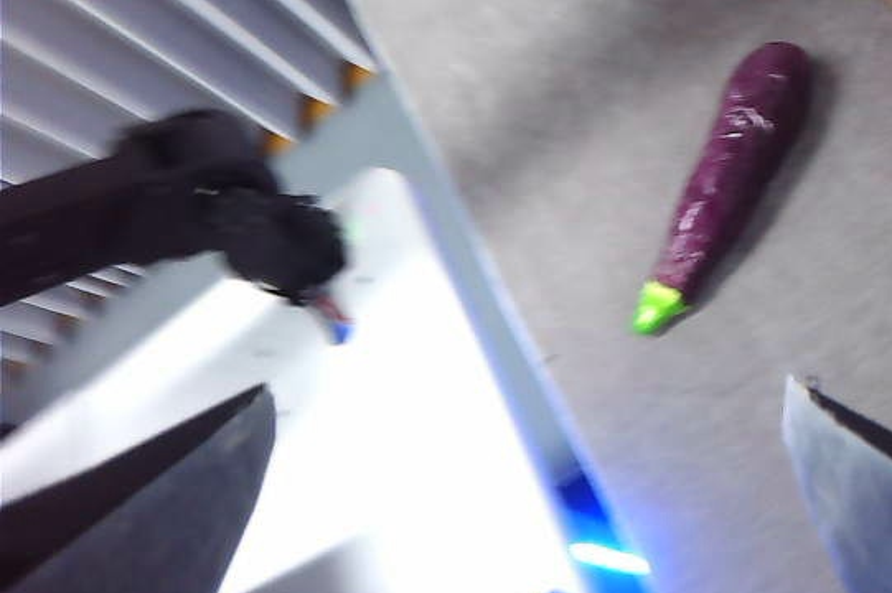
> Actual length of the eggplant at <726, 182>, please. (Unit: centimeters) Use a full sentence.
The estimate for the length of the eggplant at <726, 182> is 15.3 cm.
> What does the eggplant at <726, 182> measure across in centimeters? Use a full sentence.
The width of the eggplant at <726, 182> is 3.7 cm.
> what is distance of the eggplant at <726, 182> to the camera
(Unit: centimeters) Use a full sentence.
The estimated depth of the eggplant at <726, 182> from the camera is 37.9 cm.
